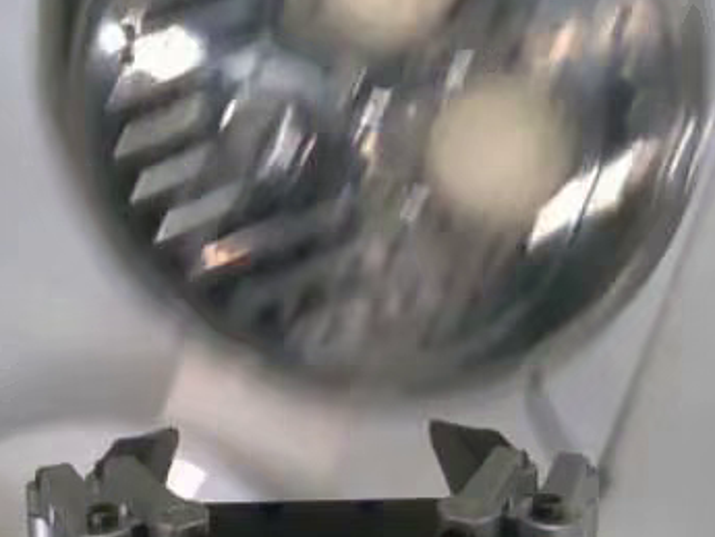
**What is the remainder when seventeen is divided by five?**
Two

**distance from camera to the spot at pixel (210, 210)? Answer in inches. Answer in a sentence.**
From where the picture was taken, the spot at pixel (210, 210) is about 13.2 inches away.

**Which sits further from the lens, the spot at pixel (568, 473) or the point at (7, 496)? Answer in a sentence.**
Of the two, the point at (7, 496) and the spot at pixel (568, 473), the farther is the point at (7, 496).

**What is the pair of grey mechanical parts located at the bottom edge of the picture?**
The jaws of a gripper

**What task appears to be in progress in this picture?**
The exact task is unclear, but the device appears to be moving near or handling an object.

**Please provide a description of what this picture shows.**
The picture is a blurred close view of a large, round, shiny object full of reflections, with pale surfaces behind it and the two jaws of a gripper along the bottom edge.

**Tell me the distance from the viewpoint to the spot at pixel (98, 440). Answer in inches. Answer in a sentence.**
The estimated depth of the spot at pixel (98, 440) from the camera is 16.9 inches.

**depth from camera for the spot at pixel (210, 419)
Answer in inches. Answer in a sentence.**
Looking through the camera, the spot at pixel (210, 419) is about 11.1 inches away.

